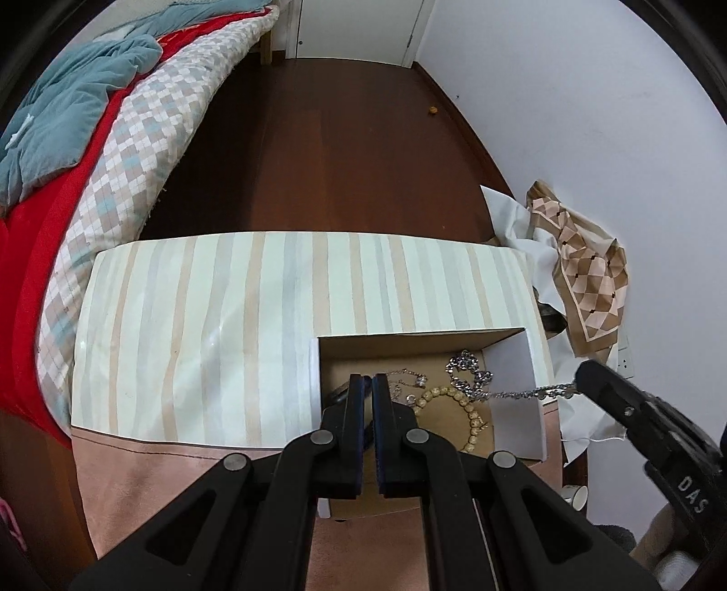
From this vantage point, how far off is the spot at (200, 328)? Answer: 22.6 cm
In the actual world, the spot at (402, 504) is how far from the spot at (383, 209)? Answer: 88.8 cm
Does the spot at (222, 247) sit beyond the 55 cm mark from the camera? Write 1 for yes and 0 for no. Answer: 0
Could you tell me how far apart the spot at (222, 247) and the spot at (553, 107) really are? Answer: 110.3 cm
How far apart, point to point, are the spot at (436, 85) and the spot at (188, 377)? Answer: 195.7 cm
